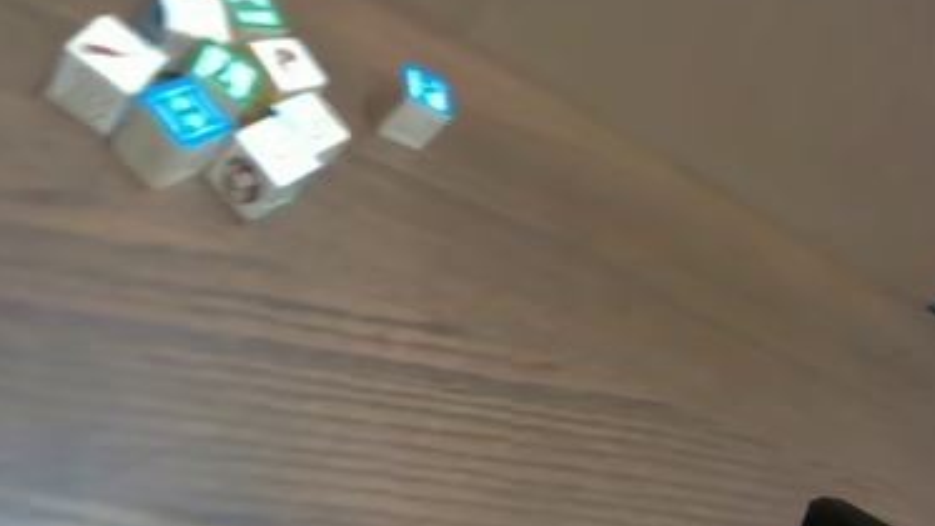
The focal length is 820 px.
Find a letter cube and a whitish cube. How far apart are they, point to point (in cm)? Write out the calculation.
Letter cube: at (169, 134), depth ≈ 31.6 cm
Whitish cube: at (109, 66), depth ≈ 31.6 cm
Difference in the image plane ≈ 3.5 cm
Depth difference = 31.6 - 31.6 = 0.0 cm
Distance = √(difference in the image plane² + depth difference²) = √(3.5² + 0.0²) = 3.5 cm
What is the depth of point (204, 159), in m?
0.342
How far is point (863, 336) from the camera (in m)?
0.718
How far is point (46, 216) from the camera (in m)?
0.299
